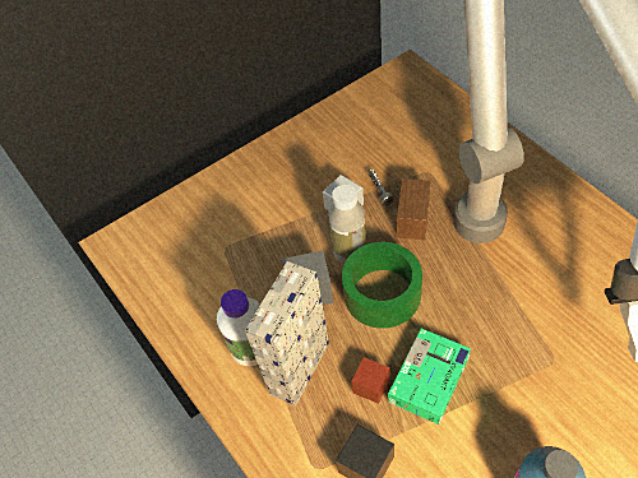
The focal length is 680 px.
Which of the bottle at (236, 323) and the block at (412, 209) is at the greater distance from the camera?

block

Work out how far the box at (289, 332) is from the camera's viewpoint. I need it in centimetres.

69.6

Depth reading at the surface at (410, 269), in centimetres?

85.4

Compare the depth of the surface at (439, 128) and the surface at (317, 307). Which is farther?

surface at (439, 128)

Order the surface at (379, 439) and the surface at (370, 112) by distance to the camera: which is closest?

surface at (379, 439)

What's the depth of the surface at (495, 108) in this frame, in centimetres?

76.1

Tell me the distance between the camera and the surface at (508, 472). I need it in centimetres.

73.2

